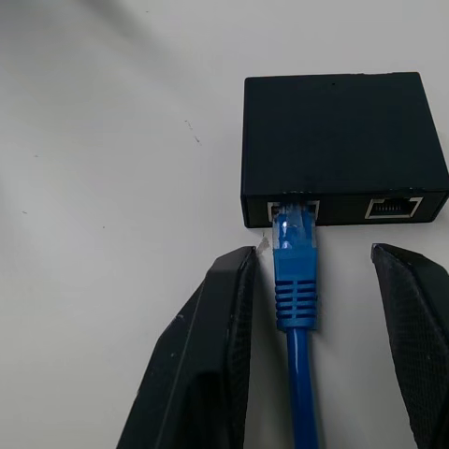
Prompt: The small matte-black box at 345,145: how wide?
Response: 5.4 centimeters

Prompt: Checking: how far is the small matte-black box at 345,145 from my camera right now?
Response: 10.0 centimeters

